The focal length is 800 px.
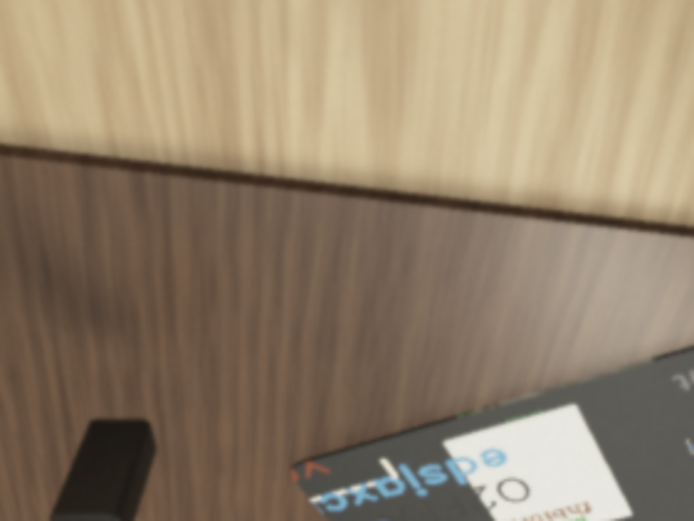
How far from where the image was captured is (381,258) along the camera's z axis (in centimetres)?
11.4

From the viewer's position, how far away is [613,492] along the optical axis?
0.470 ft

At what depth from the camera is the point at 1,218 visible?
0.115 metres

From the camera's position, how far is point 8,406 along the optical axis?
0.140 metres

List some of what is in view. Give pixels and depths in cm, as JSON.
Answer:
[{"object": "card", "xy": [576, 475], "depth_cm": 14.1}]

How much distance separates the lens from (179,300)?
122mm

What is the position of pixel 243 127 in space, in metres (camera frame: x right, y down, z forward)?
(-0.013, -0.018, 0.106)

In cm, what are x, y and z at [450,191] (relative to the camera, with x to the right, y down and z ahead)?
(1.4, -1.0, 11.0)

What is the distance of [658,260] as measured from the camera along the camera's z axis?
111 mm

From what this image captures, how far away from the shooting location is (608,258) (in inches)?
4.38

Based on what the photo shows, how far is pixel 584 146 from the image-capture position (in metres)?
0.103
